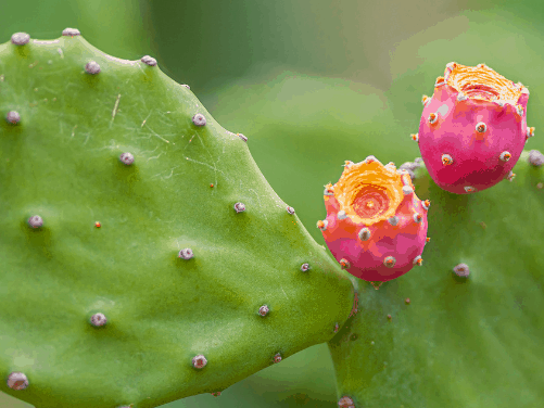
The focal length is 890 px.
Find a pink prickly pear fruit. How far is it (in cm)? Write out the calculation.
Location: (472, 128)
Opposite edges: (454, 192), (490, 68)
Apparent size = √((490 − 454)² + (192 − 68)²) = 129 px
True size ≈ 4.5 cm
Depth = focal length × true size ÷ apparent size = 890 × 4.5 ÷ 129 = 31.0 cm
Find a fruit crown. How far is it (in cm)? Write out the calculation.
Location: (370, 190)
Opposite edges: (336, 198), (409, 181)
Apparent size = √((409 − 336)² + (198 − 181)²) = 75 px
True size ≈ 2.6 cm
Depth = focal length × true size ÷ apparent size = 890 × 2.6 ÷ 75 = 30.9 cm
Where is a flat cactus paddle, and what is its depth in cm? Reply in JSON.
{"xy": [85, 232], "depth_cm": 29.7}
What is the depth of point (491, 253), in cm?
33.9
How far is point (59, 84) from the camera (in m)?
0.298
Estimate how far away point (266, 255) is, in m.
0.318
